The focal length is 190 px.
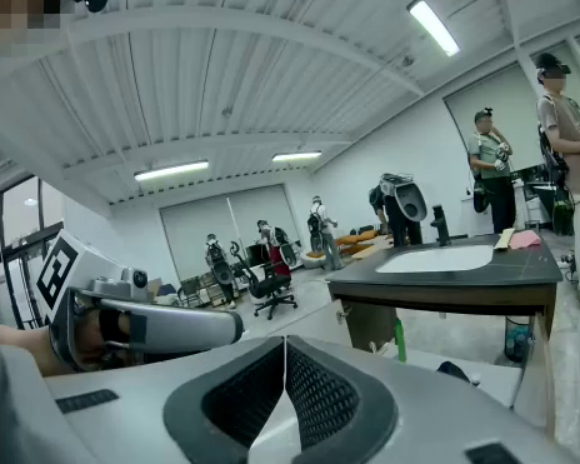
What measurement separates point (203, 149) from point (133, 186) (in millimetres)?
1913

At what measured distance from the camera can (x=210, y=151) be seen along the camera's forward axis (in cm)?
329.6

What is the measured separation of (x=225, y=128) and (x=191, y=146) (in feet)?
1.980

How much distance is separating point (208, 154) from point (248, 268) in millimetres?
2321

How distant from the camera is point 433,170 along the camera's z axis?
124.92 inches

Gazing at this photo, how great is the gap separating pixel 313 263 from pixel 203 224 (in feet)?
9.769

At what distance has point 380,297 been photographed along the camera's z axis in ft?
1.998

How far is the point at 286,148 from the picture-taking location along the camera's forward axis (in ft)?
14.066

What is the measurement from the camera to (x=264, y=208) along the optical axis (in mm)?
5360

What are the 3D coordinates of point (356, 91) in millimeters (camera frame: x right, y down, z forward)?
(1112, -2338, 2716)

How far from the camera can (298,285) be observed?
3626mm

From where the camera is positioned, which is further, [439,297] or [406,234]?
[406,234]

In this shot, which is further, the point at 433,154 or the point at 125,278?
the point at 433,154

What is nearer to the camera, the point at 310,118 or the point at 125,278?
the point at 125,278

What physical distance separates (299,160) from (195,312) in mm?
5583

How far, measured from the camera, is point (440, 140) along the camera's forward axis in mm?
2910

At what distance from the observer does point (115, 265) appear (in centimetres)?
14.7

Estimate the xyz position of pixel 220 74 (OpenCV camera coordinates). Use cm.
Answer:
(-74.4, -175.1, 170.9)

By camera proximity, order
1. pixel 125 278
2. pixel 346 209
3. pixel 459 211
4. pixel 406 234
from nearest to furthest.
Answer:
pixel 125 278
pixel 406 234
pixel 459 211
pixel 346 209

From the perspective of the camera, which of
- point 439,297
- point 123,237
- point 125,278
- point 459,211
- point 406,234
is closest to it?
point 125,278

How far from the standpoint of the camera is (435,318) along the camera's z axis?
1.294m

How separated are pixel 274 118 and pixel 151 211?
345.4 centimetres

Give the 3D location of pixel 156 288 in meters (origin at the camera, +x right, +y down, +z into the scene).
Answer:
(-2.925, 1.202, 3.533)
